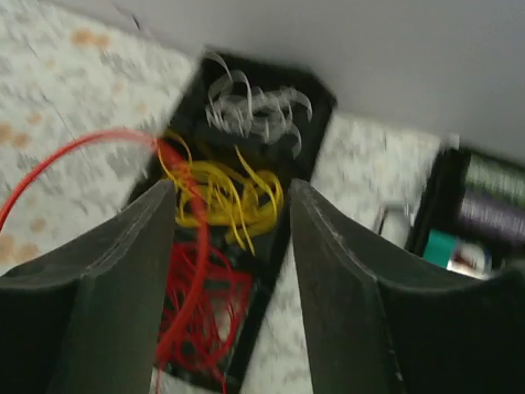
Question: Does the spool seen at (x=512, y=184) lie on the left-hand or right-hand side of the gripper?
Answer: Right

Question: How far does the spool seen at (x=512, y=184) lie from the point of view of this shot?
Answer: Approx. 18.3 inches

